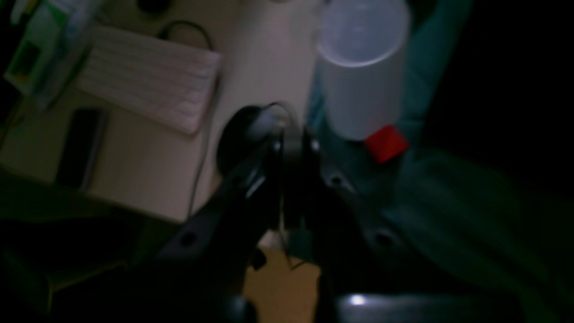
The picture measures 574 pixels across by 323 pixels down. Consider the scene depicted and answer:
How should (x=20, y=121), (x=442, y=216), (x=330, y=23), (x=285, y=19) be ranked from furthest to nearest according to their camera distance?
(x=20, y=121)
(x=285, y=19)
(x=442, y=216)
(x=330, y=23)

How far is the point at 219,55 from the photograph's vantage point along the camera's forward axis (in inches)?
13.22

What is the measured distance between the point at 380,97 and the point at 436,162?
0.337ft

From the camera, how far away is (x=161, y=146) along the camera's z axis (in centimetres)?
35.4

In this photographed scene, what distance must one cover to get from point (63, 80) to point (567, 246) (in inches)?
29.04

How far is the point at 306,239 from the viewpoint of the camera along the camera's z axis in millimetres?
266

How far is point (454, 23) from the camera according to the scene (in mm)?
264

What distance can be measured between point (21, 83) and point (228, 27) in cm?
48.5

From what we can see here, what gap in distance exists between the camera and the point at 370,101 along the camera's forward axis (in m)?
0.199

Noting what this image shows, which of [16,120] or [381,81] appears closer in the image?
[381,81]

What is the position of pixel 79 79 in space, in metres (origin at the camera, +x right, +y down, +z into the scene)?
(-0.389, -0.155, 0.439)

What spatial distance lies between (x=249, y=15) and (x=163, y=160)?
244mm

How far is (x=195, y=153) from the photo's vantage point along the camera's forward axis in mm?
334

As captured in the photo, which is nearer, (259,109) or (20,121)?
(259,109)

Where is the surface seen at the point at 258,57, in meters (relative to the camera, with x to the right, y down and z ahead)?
(-0.046, -0.145, 0.333)

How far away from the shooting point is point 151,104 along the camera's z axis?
0.366 metres

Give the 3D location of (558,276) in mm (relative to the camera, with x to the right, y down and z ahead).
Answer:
(228, 96, 203)

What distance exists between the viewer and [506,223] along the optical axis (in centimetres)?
21.9

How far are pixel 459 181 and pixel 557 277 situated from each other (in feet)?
0.355

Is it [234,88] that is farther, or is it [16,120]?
[16,120]

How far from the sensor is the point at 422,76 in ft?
0.866

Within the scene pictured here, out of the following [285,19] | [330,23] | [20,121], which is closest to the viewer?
[330,23]

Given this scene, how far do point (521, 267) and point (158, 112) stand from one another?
0.457m
